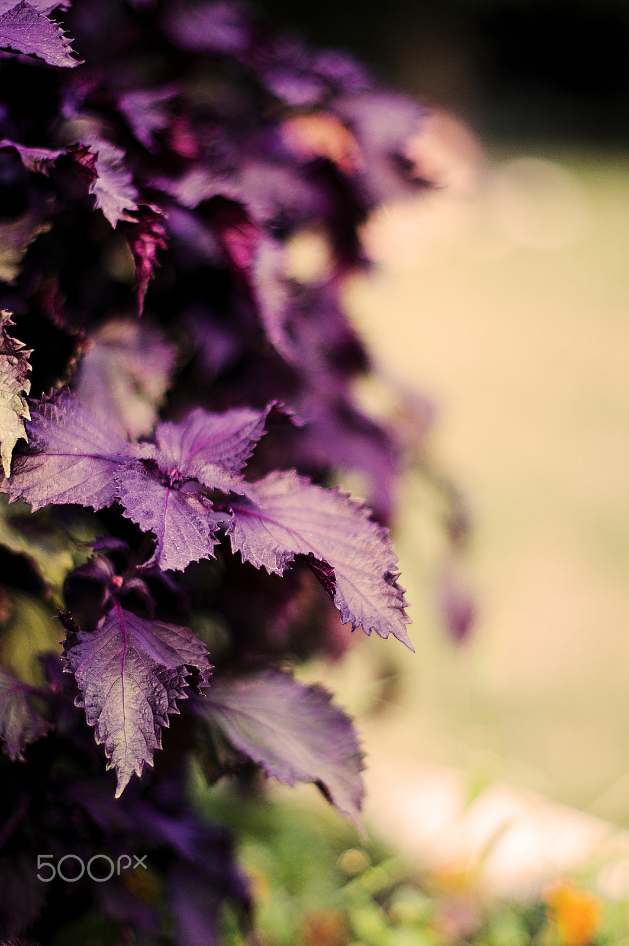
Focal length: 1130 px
**Question:** Before the grasp: does the purple leaf located at 131,682 fit within a 30 mm grip aperture?
[A] No [B] Yes
**Answer:** A

**Question:** Looking at this photo, what's the depth of the purple leaf located at 131,682?
[A] 1267 mm [B] 441 mm [C] 747 mm [D] 2147 mm
**Answer:** B

